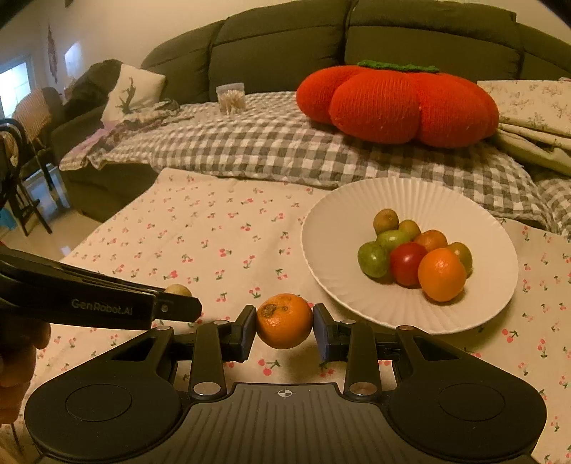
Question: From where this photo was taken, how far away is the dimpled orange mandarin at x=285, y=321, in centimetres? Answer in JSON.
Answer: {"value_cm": 12.9}

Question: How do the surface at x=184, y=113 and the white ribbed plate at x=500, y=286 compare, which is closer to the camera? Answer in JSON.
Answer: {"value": "white ribbed plate at x=500, y=286"}

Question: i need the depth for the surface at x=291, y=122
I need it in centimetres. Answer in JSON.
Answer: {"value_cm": 44.0}

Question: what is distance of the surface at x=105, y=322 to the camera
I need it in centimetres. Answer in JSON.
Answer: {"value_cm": 10.2}

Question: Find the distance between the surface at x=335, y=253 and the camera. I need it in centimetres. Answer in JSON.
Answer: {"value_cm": 24.6}

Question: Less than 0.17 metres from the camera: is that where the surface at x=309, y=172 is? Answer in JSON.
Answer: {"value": false}

